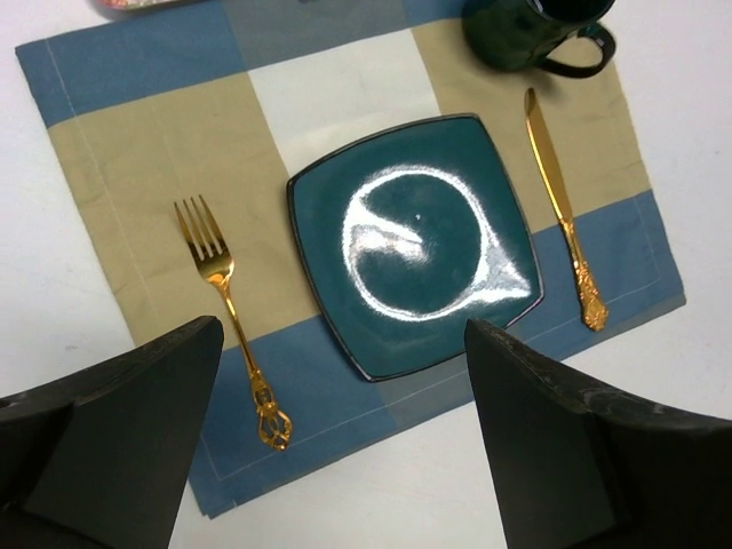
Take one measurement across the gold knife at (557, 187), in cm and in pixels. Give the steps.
Actual size ~ 22.9 cm
Opposite edges: (529, 88), (599, 331)
Apparent size = sqrt((599 - 529)**2 + (331 - 88)**2) = 253 px
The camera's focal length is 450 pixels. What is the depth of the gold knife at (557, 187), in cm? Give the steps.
Depth = focal length * actual size / apparent size = 450 * 22.9 / 253 = 40.7 cm
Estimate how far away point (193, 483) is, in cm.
33.8
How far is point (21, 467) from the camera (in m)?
0.062
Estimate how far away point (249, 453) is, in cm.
34.7
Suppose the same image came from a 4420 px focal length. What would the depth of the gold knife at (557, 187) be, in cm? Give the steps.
Depth = focal length * actual size / apparent size = 4420 * 22.9 / 253 = 400.1 cm
